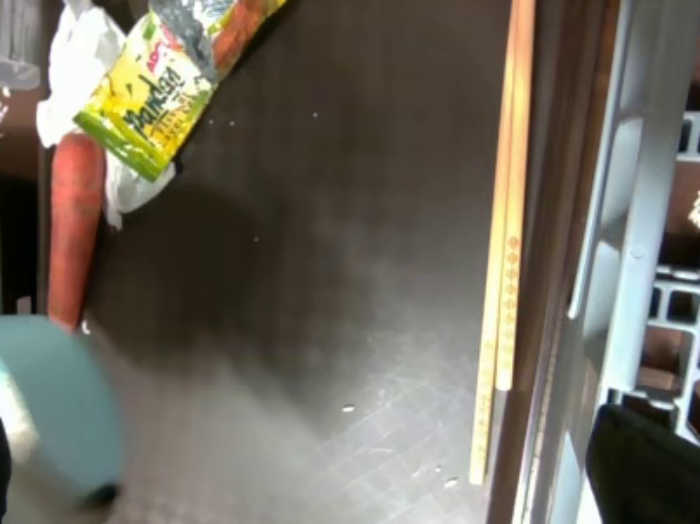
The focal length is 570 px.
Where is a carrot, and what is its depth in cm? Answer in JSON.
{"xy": [77, 160], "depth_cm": 32.2}
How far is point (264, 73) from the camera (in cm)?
29.5
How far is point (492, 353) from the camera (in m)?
0.26
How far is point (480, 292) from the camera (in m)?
0.27
